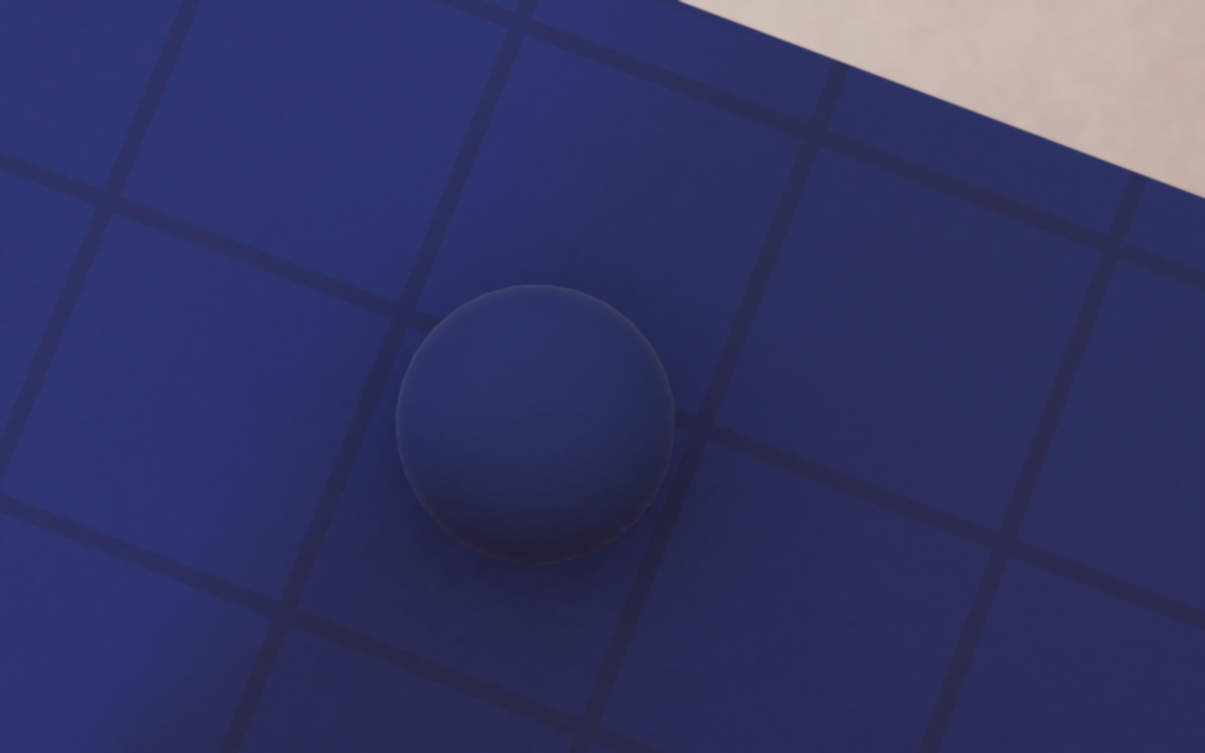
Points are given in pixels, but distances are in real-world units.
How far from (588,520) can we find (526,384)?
0.021 meters

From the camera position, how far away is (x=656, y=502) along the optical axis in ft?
1.320

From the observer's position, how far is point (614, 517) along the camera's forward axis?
37.3cm

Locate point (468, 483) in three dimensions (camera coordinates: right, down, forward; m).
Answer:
(-0.018, 0.015, 0.368)

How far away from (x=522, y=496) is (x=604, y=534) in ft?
0.051

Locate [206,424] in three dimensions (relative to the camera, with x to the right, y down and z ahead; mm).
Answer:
(-59, 7, 404)

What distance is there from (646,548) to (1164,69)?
0.686 meters

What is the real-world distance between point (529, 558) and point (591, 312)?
0.036 m

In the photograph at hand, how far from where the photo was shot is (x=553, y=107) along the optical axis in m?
0.410

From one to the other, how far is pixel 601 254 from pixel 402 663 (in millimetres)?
68

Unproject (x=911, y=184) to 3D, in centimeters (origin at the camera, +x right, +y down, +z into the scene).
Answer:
(4.7, -2.9, 40.8)

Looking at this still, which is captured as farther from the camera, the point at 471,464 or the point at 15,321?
the point at 15,321

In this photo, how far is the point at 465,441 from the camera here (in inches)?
14.41

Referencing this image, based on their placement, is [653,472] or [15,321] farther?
[15,321]

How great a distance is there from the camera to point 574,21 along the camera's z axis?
411 millimetres

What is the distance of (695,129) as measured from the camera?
0.409m

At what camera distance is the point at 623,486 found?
1.216 feet

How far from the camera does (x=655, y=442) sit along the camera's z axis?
0.374 metres

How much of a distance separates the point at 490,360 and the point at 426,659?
0.056m

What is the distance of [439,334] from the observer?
14.82 inches
